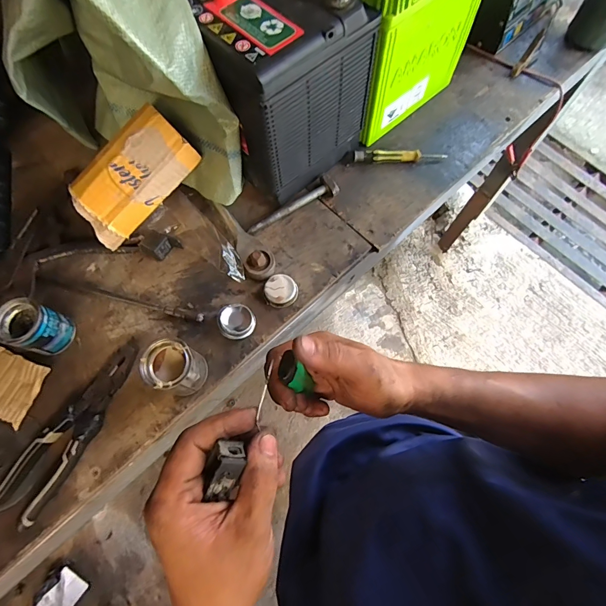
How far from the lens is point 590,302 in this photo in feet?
4.274

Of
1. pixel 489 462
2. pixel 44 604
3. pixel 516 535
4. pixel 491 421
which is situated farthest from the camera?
pixel 44 604

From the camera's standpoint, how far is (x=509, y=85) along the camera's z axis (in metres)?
0.593

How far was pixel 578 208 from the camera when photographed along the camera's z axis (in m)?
1.433

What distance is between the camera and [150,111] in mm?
421

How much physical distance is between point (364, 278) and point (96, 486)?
4.281ft

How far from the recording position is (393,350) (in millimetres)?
1457

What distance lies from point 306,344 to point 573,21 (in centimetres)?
77.9

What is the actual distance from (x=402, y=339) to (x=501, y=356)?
364mm

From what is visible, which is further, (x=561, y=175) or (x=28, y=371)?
(x=561, y=175)

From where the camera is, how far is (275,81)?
0.341 meters

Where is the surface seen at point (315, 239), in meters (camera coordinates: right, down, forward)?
(0.017, -0.088, 0.498)

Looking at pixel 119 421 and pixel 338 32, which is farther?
pixel 119 421

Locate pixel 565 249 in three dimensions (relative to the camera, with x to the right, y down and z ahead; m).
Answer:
(1.052, -0.215, 1.436)

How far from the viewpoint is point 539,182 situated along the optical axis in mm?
1472

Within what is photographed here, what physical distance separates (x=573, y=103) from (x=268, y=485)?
81.02 inches

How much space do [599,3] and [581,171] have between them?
1130 millimetres

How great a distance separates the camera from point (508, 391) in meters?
0.303

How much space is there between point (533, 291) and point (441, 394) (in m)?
1.300

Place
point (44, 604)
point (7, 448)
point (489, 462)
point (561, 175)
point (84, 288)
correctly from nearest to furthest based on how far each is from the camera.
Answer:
point (489, 462) < point (7, 448) < point (84, 288) < point (44, 604) < point (561, 175)

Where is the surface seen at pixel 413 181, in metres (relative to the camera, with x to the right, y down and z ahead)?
(0.165, -0.180, 0.533)

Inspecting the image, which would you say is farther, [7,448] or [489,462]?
[7,448]

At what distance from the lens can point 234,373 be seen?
445mm
